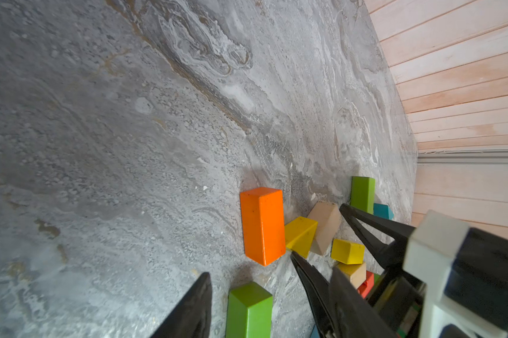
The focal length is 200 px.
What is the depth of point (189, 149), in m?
0.153
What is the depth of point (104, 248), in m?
0.120
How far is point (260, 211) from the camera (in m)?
0.167
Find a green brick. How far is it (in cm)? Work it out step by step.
Location: (250, 308)
Endpoints: (227, 309), (271, 311)
Size in pixels = √((271 − 227)² + (311 − 309)²) = 44 px
Real size ≈ 3.9 cm
Depth = focal length × real size ÷ size in pixels = 200 × 3.9 ÷ 44 = 17.7 cm
